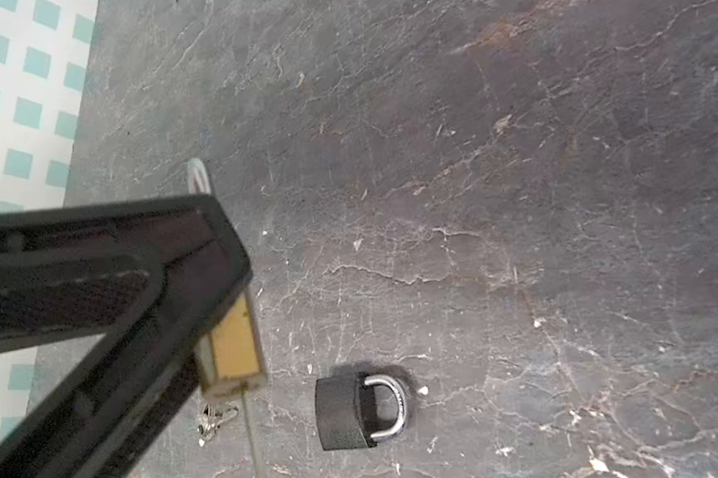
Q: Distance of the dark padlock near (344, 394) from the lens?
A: 26.2 cm
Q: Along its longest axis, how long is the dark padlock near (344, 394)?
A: 4.4 cm
